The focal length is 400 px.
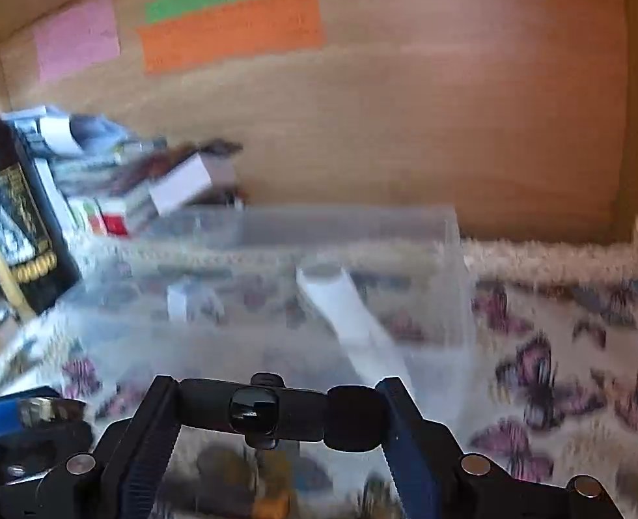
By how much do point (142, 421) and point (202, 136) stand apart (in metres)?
0.398

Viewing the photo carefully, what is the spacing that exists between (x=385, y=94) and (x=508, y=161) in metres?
0.142

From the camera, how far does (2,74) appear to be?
0.410 meters

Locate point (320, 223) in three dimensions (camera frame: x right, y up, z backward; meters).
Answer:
(0.001, 0.030, -0.332)

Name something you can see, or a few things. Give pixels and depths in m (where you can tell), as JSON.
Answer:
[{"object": "dark wine bottle", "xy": [13, 195], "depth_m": 0.298}, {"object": "clear plastic bin", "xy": [443, 273]}]

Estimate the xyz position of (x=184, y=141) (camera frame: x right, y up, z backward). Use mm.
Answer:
(-154, 140, -437)

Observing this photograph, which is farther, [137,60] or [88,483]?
[137,60]

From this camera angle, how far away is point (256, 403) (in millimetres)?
105

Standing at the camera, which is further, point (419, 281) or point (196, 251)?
point (196, 251)

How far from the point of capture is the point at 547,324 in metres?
0.275

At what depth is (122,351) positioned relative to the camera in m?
0.290

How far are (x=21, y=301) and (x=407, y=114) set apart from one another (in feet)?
1.606

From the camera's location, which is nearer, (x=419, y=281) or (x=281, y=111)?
(x=419, y=281)

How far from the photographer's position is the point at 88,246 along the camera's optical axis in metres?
0.383

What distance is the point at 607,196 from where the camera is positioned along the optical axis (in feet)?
1.158

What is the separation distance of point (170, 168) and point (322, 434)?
34.1 cm

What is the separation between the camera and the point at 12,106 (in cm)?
44.0

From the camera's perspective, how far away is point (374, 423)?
10.4cm
